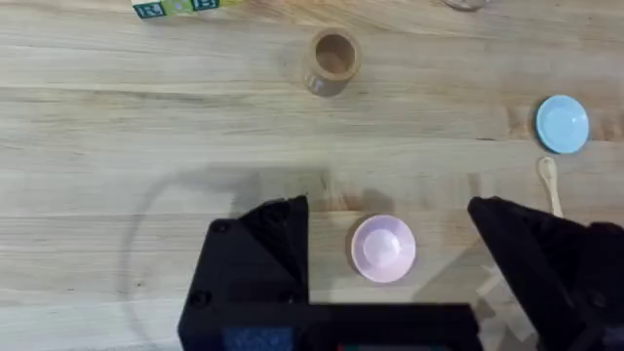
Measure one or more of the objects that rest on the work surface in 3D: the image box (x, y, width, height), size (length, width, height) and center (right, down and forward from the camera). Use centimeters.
1. brown cup: [303, 28, 58, 69], [6.4, 5.7, 6.0], [1.9, -12.4, 40.9] cm

